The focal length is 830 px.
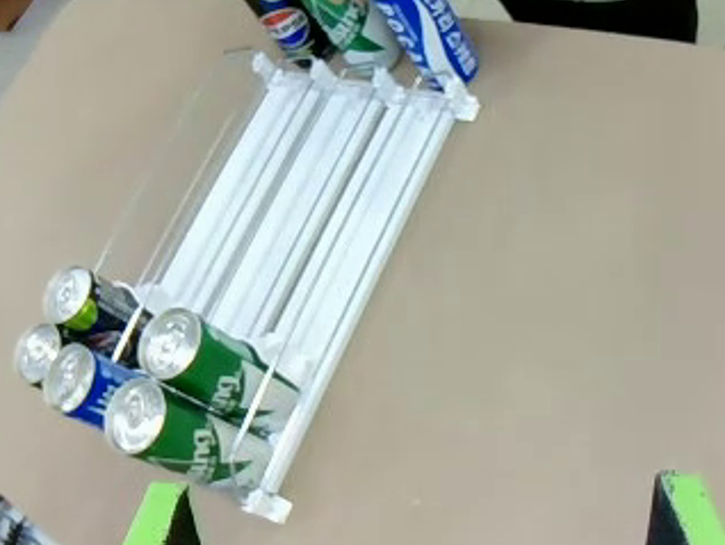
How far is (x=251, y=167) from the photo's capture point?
2.536 feet

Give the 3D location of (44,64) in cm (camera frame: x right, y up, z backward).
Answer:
(-44.4, 28.0, -106.9)

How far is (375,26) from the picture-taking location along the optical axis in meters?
0.709

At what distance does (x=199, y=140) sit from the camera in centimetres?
83.7

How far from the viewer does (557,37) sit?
683mm

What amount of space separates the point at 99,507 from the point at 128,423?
219 mm

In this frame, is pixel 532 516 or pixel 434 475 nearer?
pixel 532 516

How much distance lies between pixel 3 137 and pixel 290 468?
2.212 ft

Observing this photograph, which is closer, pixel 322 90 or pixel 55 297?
pixel 55 297

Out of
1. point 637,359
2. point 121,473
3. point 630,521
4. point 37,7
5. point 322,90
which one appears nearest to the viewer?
point 630,521

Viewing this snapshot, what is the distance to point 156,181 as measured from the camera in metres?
0.842

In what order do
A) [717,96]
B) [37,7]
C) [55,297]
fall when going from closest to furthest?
[717,96]
[55,297]
[37,7]

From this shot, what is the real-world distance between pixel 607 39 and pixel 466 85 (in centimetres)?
12.9

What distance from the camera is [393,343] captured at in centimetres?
63.2

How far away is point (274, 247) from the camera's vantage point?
0.718m

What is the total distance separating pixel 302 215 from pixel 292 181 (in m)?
0.041

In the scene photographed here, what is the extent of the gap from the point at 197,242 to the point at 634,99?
41.0 centimetres

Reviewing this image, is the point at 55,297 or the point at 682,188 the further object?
the point at 55,297

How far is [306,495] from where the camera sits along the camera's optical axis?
611mm

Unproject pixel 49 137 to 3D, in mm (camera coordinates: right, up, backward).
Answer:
(-393, 163, -978)

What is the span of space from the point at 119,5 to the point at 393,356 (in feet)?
2.239

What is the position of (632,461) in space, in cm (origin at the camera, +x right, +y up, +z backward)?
(17.4, -12.5, -51.3)

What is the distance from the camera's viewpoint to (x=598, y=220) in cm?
59.6
